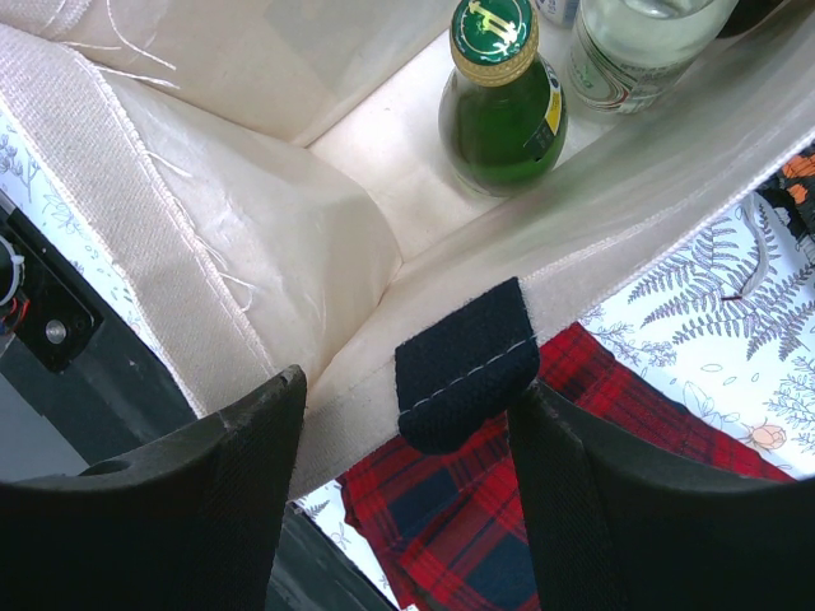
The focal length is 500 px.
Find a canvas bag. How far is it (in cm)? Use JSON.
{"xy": [60, 107], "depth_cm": 11.5}
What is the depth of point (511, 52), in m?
0.154
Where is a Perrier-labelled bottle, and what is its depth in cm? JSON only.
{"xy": [502, 113], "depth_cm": 20.2}
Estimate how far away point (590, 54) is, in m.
0.244
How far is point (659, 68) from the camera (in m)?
0.228
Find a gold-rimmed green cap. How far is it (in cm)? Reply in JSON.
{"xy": [493, 32], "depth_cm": 15.3}
